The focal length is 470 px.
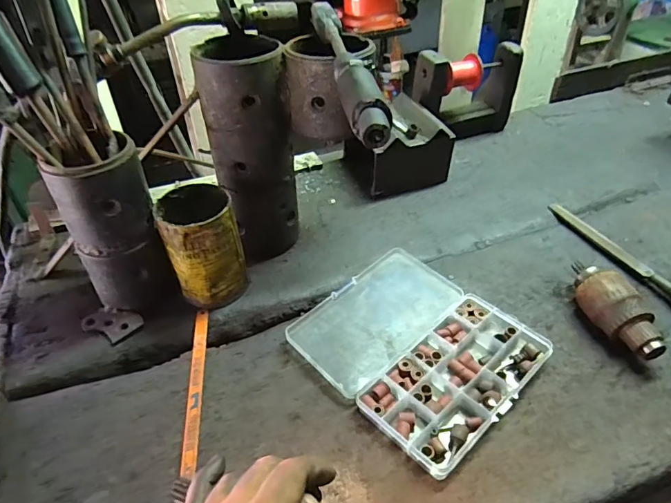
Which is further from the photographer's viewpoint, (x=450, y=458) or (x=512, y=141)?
(x=512, y=141)

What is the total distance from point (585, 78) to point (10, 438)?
1018mm

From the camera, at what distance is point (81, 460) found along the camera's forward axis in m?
0.390

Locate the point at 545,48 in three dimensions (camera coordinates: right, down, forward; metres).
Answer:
(0.419, -0.406, 0.931)

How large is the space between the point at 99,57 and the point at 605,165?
680 mm

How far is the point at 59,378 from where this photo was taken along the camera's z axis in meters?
0.432

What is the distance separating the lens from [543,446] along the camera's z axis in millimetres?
384

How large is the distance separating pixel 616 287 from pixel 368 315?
0.787 ft

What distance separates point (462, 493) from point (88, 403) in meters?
0.332

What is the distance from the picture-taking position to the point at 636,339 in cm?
42.9

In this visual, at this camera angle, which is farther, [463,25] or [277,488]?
[463,25]

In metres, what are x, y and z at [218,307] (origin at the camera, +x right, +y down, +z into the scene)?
(-0.127, 0.060, 0.503)

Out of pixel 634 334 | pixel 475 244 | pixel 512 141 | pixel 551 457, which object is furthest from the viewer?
pixel 512 141

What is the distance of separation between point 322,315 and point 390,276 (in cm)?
9.1

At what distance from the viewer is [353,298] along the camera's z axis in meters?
0.499

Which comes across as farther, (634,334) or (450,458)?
(634,334)

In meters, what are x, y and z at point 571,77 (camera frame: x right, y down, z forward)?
(0.445, -0.328, 0.880)

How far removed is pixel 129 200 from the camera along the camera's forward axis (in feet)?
1.406

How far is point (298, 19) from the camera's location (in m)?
0.484

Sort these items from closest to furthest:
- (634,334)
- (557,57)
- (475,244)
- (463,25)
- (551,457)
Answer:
(551,457) < (634,334) < (475,244) < (557,57) < (463,25)

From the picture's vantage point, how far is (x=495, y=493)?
0.356 meters

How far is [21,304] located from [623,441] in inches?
23.79

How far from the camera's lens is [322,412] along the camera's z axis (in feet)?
1.374
